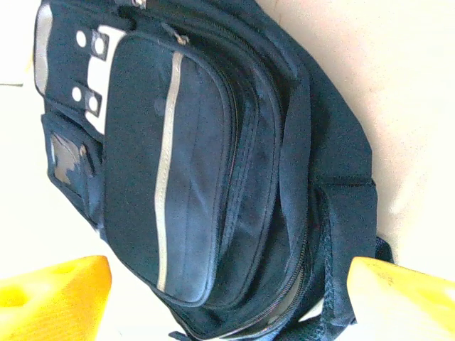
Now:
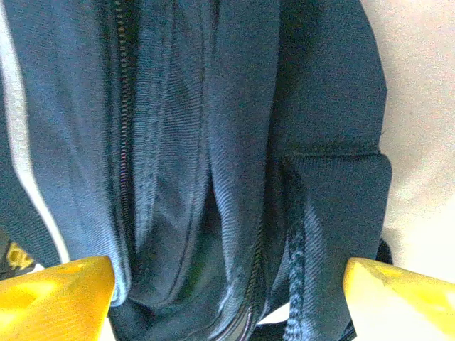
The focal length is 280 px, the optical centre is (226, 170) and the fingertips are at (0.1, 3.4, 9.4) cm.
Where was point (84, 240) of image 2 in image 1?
[184, 250]
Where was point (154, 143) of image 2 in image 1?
[241, 182]
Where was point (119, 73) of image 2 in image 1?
[233, 145]
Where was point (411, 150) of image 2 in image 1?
[391, 182]
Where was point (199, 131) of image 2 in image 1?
[271, 172]
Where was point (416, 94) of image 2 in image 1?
[386, 146]
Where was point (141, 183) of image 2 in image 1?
[231, 207]
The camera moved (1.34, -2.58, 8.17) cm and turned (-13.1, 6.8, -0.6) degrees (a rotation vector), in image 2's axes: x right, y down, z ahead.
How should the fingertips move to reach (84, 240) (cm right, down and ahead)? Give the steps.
In image 1: (184, 250)
Lens distortion: small
Without the rotation = (184, 250) rotated by (13.1, -6.8, 0.6) degrees = (151, 184)
Disparity in x = 151 - 84 = 67 px
Pixels from centre = 151 - 226 = -75 px
Depth = (focal length * move right - pixels from centre * move ahead) / disparity = (280 * 1.34 - (-75) * 8.17) / 67 = (375.2 - (-612.75)) / 67 = 987.95 / 67 = 14.7 cm
Right of the camera = (x - centre x) * depth / focal length = (84 - 226) * 14.7 / 280 = -7.5 cm
Down from the camera = (y - centre y) * depth / focal length = (240 - 170) * 14.7 / 280 = 3.7 cm
From the fingertips = (right, down, depth) - fingertips = (-7.5, 3.7, 14.7) - (0.1, 3.4, 9.4) = (-7.6, 0.3, 5.3) cm
Between the fingers? no
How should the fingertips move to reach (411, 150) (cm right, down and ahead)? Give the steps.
In image 1: (391, 182)
Lens distortion: small
Without the rotation = (391, 182) rotated by (13.1, -6.8, 0.6) degrees = (351, 120)
Disparity in x = 351 - 411 = -60 px
Pixels from centre = 351 - 226 = 125 px
Depth = (focal length * move right - pixels from centre * move ahead) / disparity = (280 * 1.34 - 125 * 8.17) / (-60) = (375.2 - 1021.25) / (-60) = -646.05 / (-60) = 10.8 cm
Right of the camera = (x - centre x) * depth / focal length = (411 - 226) * 10.8 / 280 = 7.1 cm
Down from the camera = (y - centre y) * depth / focal length = (150 - 170) * 10.8 / 280 = -0.8 cm
From the fingertips = (right, down, depth) - fingertips = (7.1, -0.8, 10.8) - (0.1, 3.4, 9.4) = (7.0, -4.2, 1.4) cm
Between the fingers? no
